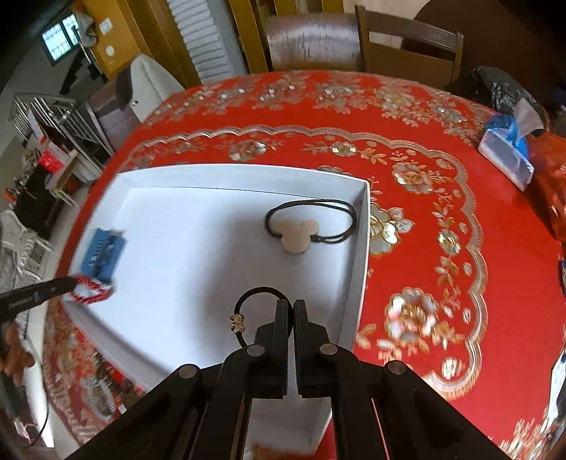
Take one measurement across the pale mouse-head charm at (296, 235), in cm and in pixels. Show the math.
Real size ≈ 2.5 cm
Edge pixels: (296, 224), (296, 253)
Size in pixels = 253 − 224 = 29 px
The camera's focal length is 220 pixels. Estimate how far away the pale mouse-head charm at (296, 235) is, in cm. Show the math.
Distance = focal length × real size ÷ size in pixels = 220 × 2.5 ÷ 29 = 19.0 cm
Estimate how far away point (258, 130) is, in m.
0.267
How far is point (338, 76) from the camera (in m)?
0.324
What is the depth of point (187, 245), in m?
0.203
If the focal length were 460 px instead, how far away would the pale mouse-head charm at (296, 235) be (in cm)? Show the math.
Distance = focal length × real size ÷ size in pixels = 460 × 2.5 ÷ 29 = 39.7 cm
